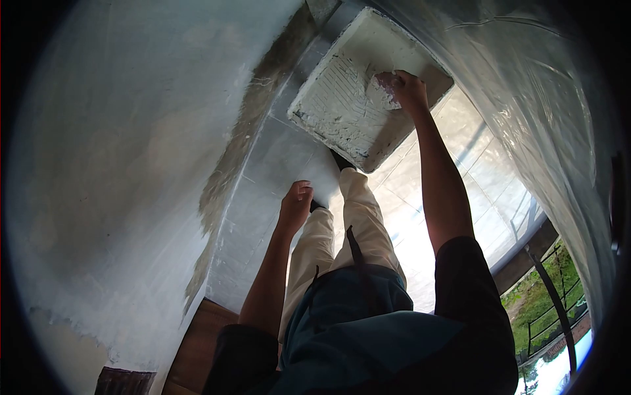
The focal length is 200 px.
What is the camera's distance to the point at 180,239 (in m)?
0.626

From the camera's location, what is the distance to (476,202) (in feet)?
3.352

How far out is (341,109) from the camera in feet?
1.538

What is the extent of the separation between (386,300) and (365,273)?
0.081 meters

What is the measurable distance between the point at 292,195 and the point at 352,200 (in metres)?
0.348

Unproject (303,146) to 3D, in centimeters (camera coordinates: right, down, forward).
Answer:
(-6.3, -29.0, 102.2)

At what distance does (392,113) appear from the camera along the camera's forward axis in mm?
449

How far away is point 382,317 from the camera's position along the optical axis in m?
0.231

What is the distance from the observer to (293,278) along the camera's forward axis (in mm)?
680

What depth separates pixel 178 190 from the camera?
43.3 cm

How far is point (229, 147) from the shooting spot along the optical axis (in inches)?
27.18

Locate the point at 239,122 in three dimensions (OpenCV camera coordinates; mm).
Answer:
(-266, -280, 637)

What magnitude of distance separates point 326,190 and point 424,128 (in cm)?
83.2

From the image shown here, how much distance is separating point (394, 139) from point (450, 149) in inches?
27.31

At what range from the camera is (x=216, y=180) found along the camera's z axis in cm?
75.8

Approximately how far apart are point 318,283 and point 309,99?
18.14 inches

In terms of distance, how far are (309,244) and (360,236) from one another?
1.021 feet

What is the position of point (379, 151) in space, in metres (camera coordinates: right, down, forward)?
(0.173, -0.137, 0.511)
